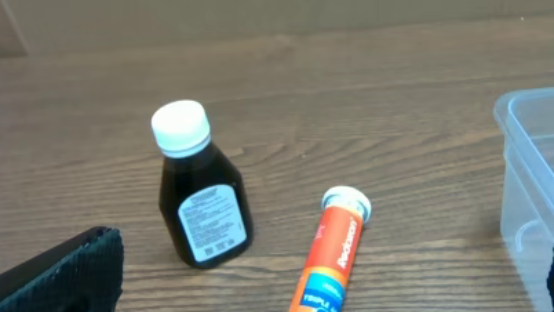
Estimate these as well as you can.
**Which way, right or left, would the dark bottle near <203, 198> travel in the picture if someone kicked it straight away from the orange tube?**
Left.

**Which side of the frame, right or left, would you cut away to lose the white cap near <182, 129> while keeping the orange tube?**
Left.

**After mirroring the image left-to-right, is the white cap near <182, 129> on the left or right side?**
Right.

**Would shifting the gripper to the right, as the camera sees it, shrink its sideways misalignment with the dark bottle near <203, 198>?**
No.

